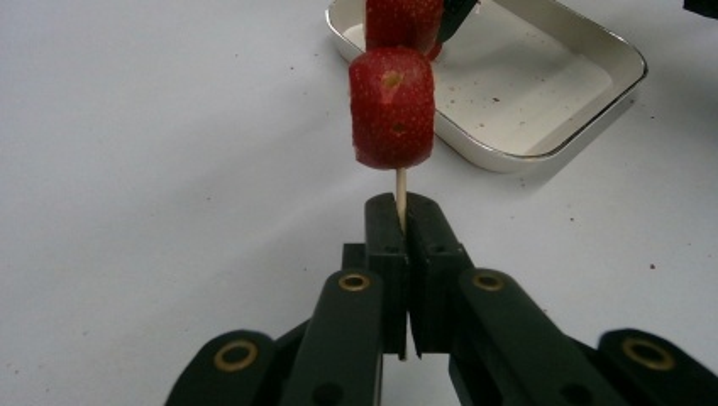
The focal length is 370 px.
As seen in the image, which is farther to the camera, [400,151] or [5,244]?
[5,244]

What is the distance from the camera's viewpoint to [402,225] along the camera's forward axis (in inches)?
3.64

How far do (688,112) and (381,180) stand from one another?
0.203 metres

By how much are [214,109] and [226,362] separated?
152mm

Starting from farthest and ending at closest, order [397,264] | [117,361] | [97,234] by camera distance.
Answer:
[97,234], [117,361], [397,264]

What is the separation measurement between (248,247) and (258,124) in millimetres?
66

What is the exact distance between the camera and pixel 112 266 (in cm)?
13.2

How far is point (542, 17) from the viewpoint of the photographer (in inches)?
9.78

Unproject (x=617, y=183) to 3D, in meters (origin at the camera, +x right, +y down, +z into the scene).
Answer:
(0.129, -0.010, 0.182)

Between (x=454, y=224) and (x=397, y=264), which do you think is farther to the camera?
(x=454, y=224)

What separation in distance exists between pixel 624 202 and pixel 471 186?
2.98 inches

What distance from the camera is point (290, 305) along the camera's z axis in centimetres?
13.1

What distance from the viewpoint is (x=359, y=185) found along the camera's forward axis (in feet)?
0.537

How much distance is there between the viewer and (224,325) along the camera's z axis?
0.125 meters

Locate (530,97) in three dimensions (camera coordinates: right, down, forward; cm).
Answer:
(9.7, -6.0, 20.8)

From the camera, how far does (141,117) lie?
173 millimetres

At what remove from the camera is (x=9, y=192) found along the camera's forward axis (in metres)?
0.144
